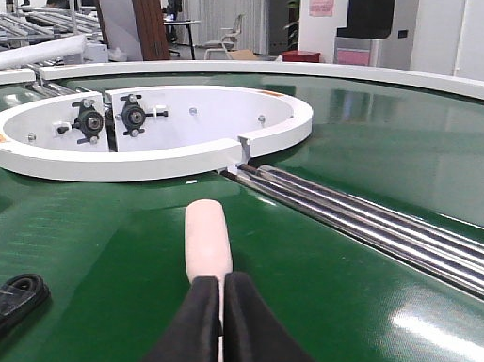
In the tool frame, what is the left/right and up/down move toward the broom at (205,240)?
0.9 cm to the left / 11.3 cm down
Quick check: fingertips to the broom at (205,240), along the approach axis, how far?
25.8 cm
